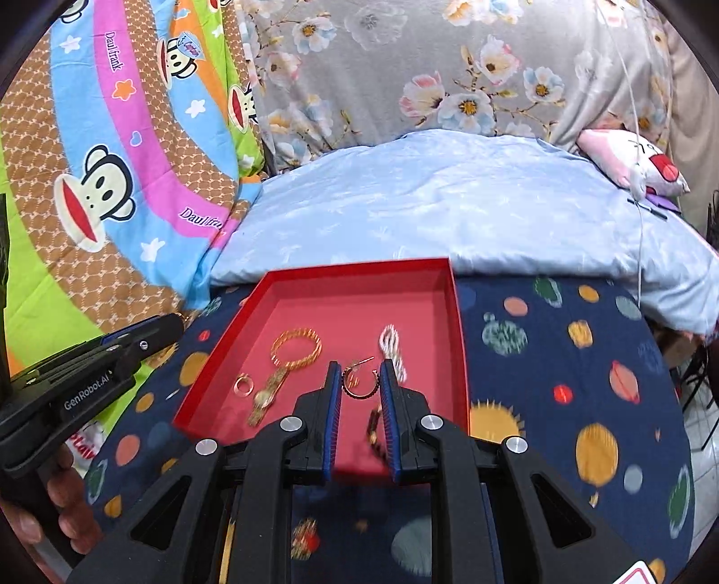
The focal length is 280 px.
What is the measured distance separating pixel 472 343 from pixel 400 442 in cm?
22.1

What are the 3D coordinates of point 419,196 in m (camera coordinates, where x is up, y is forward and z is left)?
(0.211, 0.519, -0.115)

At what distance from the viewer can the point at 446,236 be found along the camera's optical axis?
1.241 feet

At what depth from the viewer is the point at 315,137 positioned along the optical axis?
0.983m

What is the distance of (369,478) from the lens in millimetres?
157

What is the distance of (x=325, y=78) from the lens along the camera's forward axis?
780 millimetres

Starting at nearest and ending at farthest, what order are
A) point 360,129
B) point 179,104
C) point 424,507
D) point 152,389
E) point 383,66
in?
1. point 424,507
2. point 152,389
3. point 179,104
4. point 383,66
5. point 360,129

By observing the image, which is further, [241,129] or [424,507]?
[241,129]

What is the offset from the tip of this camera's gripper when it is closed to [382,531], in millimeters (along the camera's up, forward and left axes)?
(-124, 17, -14)

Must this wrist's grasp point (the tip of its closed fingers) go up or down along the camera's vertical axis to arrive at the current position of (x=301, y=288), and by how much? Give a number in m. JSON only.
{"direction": "up", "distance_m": 0.056}

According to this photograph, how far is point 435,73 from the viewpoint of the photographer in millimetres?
704

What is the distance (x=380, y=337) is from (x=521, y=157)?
83.8 centimetres

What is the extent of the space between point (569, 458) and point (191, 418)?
0.333 m

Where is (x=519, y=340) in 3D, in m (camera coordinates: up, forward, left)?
(-0.039, 0.255, -0.165)

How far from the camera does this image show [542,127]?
734mm

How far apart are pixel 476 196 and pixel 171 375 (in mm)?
610

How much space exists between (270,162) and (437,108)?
66.9cm

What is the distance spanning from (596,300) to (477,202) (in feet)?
0.938

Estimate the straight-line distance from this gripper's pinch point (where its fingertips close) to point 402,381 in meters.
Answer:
0.126

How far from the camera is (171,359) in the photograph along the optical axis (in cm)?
33.5

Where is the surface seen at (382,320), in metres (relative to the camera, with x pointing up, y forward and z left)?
(-0.021, 0.318, -0.025)

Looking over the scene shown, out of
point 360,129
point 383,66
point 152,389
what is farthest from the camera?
point 360,129

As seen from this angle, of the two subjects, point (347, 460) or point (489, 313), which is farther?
point (489, 313)

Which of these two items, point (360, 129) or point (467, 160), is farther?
point (360, 129)

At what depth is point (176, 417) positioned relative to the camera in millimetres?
194

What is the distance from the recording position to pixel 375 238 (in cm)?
40.8

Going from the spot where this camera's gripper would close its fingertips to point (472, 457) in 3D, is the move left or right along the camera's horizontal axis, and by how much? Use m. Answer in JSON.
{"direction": "right", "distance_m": 0.028}
